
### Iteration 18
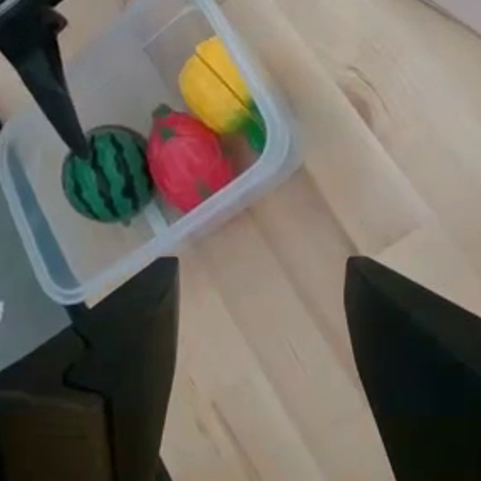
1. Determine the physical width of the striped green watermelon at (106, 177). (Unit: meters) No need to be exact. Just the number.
0.05

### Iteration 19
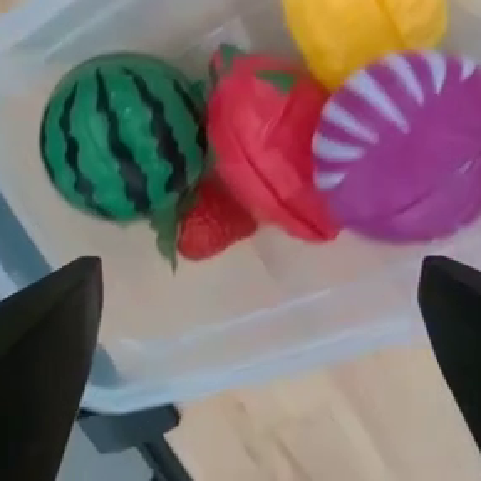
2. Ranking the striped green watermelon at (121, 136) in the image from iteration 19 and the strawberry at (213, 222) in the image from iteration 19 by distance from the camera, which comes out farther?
strawberry
